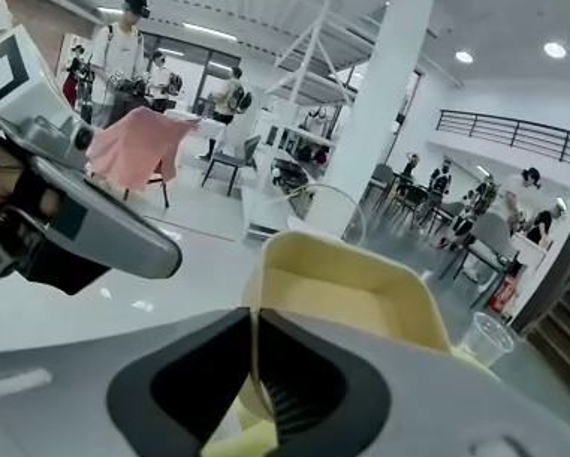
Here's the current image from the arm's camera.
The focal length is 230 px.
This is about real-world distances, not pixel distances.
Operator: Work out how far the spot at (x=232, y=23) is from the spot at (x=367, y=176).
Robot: 460.5cm
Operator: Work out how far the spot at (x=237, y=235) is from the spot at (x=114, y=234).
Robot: 190.3cm
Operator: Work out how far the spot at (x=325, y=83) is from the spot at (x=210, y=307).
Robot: 172.5cm
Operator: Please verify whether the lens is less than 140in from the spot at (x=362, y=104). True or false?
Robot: true
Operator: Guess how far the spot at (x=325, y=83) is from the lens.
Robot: 149.8cm
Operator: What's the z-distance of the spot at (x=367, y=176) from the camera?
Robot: 158.4cm
